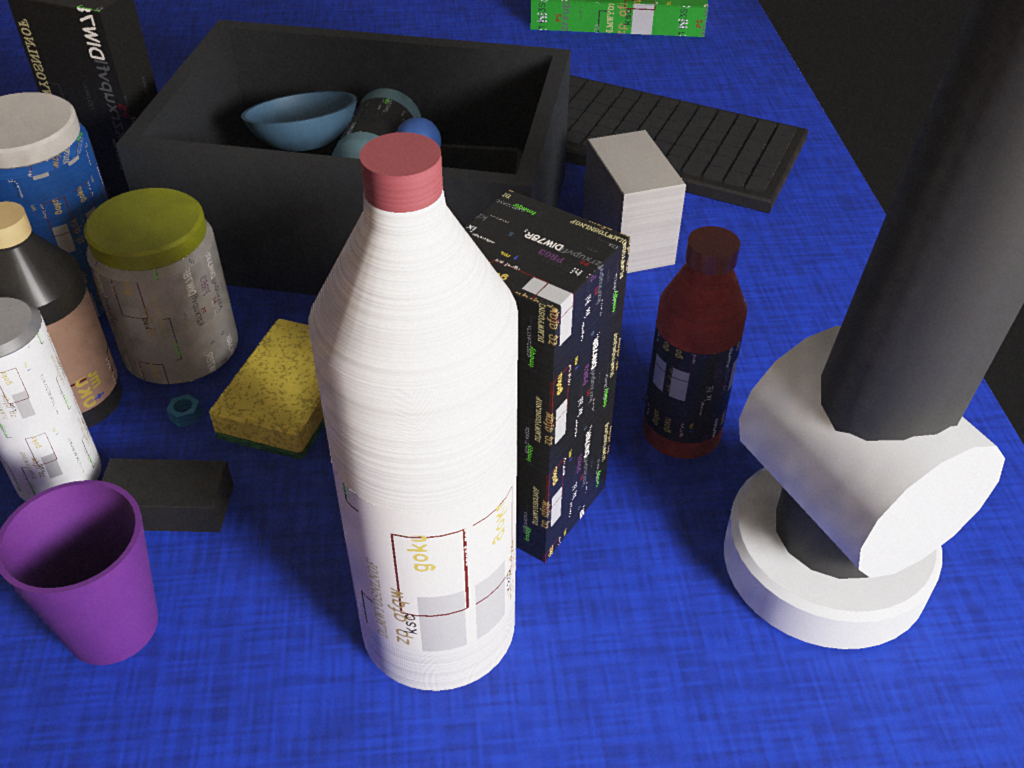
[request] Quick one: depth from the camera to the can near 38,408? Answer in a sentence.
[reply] Measured from the camera, the can near 38,408 is 61 cm away.
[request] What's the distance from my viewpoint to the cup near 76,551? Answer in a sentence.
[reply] The estimated depth of the cup near 76,551 from the camera is 59 cm.
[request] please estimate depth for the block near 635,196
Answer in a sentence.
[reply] The estimated depth of the block near 635,196 from the camera is 78 cm.
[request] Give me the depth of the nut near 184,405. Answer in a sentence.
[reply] The estimated depth of the nut near 184,405 from the camera is 72 cm.
